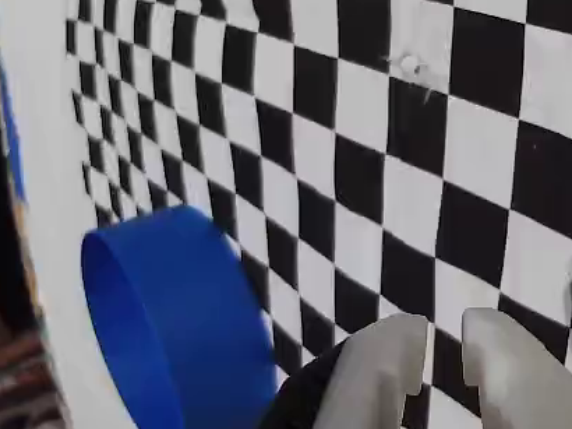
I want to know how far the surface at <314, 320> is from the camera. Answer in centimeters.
23.9 cm
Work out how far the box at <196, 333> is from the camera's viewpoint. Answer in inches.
10.2 in
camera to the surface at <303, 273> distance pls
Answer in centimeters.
23.8 cm
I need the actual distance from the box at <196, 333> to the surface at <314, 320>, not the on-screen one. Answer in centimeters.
4.5 cm
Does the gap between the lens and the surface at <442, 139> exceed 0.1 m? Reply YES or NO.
YES
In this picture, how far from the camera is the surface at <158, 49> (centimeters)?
28.7 cm
